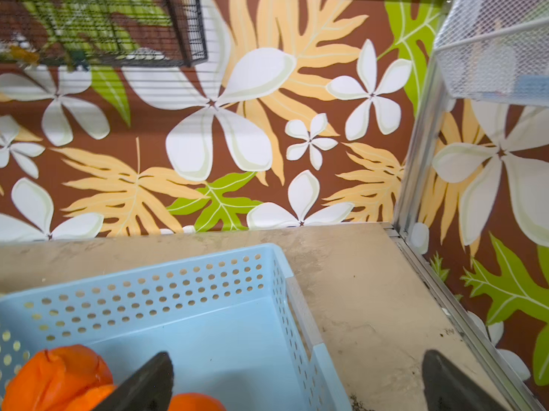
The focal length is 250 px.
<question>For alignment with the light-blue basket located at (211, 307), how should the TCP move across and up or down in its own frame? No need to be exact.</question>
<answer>Left 11 cm / down 16 cm</answer>
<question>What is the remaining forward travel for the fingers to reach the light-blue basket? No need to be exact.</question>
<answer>19 cm</answer>
